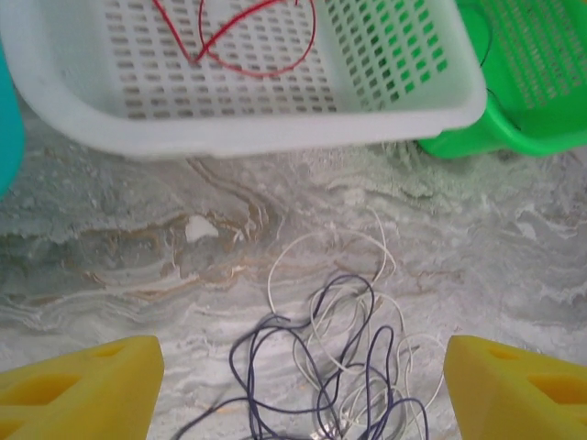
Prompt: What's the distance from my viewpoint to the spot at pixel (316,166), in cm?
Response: Its depth is about 29.5 centimeters.

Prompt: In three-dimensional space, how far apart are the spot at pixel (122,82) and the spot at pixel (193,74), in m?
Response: Just about 0.049 meters.

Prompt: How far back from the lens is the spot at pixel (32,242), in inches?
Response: Depth: 7.7 inches.

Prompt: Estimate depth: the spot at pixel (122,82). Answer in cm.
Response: It's roughly 23.5 centimeters from the lens.

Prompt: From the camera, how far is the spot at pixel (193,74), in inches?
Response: 10.2 inches.

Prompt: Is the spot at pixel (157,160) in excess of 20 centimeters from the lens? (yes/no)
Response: Yes.

